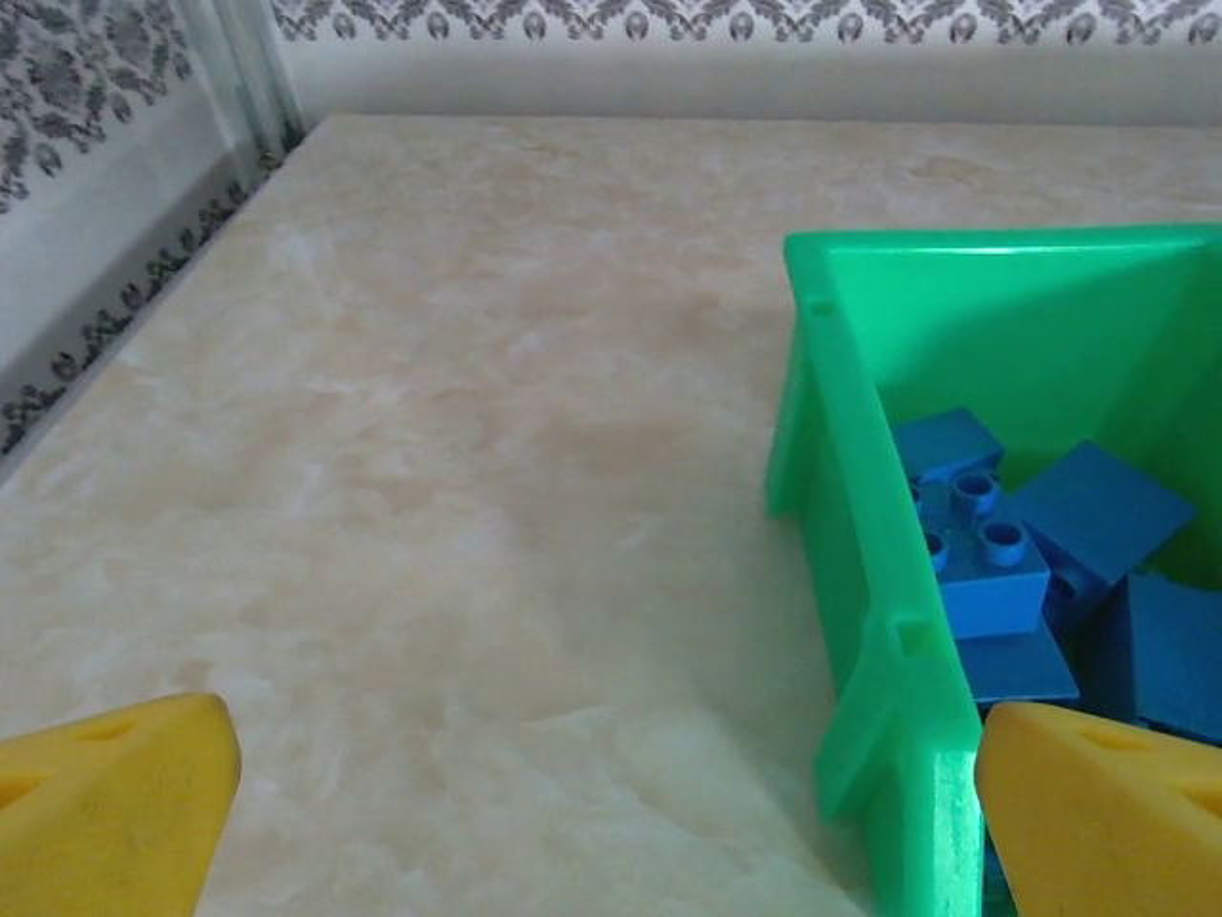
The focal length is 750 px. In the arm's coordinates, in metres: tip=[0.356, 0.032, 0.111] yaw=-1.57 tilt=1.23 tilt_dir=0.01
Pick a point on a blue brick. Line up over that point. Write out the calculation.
Blue brick: pixel (1096, 516)
Where the gripper would land: below the image
Gap right in the image ≈ 0.125 m
Gap up in the image ≈ 0.084 m
Image right, in the arm's axes = (cos(yaw), sin(yaw)) = (cos(-1.57), sin(-1.57)) = (0.001, -1.000)
Image up, in the arm's axes = (-sin(yaw), cos(yaw)) = (1.000, 0.001)
Move = gap right * image right + gap up * image up = 0.125 * (0.001, -1.000) + 0.084 * (1.000, 0.001) = (0.084, -0.125) m
Goal = tip + move = (0.356, 0.032) + (0.084, -0.125) = (0.440, -0.093) m
Distance to move = sqrt(0.084^2 + (-0.125)^2) = 0.151 m
Lined up already (within 0.02 m)? 0.151 >= 0.02, so no
